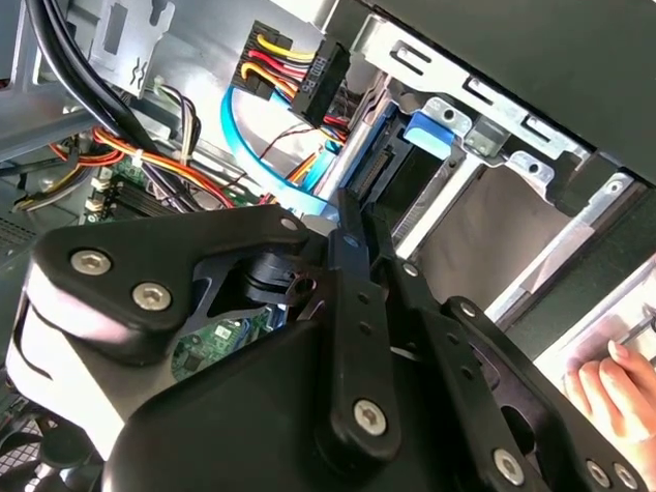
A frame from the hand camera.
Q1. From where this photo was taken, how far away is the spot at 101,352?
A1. about 6.9 cm

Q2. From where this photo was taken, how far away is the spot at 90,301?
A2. about 6.6 cm

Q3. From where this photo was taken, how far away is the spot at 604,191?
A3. about 13.3 cm

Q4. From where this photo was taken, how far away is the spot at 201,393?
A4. about 6.4 cm

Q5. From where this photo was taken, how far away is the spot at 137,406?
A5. about 6.4 cm

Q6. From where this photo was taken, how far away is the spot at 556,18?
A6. about 10.7 cm

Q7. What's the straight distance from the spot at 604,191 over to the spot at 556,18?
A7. about 5.8 cm

